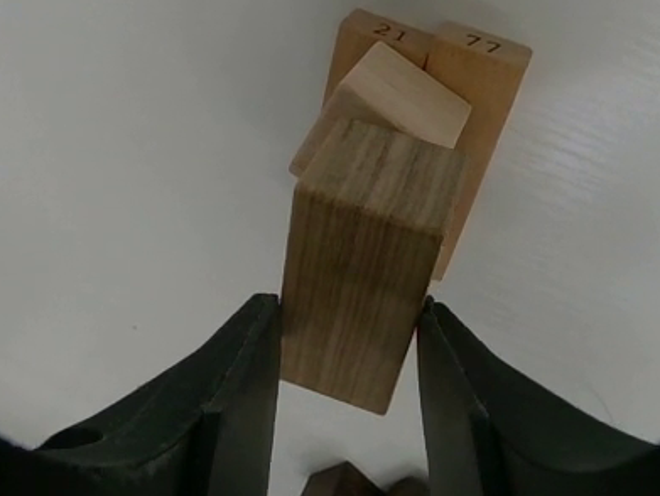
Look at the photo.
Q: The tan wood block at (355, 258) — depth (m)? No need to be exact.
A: 0.13 m
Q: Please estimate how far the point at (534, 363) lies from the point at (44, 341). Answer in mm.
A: 245 mm
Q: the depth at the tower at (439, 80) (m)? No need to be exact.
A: 0.17 m
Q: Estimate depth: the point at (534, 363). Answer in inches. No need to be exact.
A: 9 in
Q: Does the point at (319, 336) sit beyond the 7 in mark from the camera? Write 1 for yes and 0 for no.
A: 0
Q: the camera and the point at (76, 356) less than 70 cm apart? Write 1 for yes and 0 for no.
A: 1
